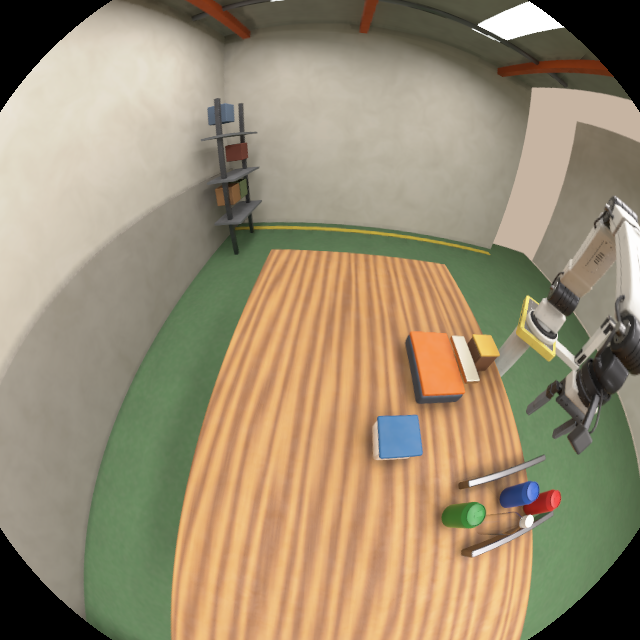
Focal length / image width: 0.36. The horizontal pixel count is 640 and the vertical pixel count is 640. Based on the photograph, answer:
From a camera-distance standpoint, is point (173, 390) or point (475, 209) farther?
point (475, 209)

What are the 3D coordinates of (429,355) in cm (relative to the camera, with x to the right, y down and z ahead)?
(33.8, 11.0, 65.0)

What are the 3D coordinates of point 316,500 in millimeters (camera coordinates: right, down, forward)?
(-8, 424, 424)

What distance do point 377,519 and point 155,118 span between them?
281.1 cm

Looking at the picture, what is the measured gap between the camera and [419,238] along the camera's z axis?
3177mm

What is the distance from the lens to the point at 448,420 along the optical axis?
0.561 metres

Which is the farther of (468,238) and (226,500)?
(468,238)

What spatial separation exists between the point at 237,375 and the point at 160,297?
1.681m

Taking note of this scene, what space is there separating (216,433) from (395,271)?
1017 mm

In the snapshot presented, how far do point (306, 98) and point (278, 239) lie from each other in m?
2.070

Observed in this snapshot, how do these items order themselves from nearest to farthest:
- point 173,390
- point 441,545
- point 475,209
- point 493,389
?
point 441,545, point 493,389, point 173,390, point 475,209

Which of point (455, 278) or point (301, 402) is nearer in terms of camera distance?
point (301, 402)

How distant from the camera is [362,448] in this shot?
52.0 cm

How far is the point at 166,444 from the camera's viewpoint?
3.625 ft

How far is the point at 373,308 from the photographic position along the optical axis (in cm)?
88.7

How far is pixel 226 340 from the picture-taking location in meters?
1.736

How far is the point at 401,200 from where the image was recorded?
2993mm

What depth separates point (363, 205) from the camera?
312.6 cm

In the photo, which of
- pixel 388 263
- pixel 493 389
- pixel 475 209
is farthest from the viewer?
pixel 475 209

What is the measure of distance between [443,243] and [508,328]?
180.1 centimetres

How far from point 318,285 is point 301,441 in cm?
64.2

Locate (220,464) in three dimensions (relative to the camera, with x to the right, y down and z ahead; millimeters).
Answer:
(-254, 369, 469)

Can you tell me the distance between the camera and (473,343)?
659 millimetres
